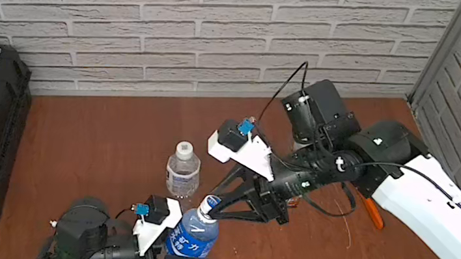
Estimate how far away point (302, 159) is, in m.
0.601
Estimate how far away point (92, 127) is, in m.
1.158
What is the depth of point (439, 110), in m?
1.187
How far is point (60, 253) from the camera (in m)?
0.655
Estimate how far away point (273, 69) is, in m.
1.213
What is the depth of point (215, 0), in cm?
105.9
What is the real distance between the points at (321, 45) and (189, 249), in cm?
70.2
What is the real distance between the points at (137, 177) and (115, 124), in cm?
17.7
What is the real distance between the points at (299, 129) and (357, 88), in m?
0.752
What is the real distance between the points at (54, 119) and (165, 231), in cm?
62.3
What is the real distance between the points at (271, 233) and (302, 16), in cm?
50.5
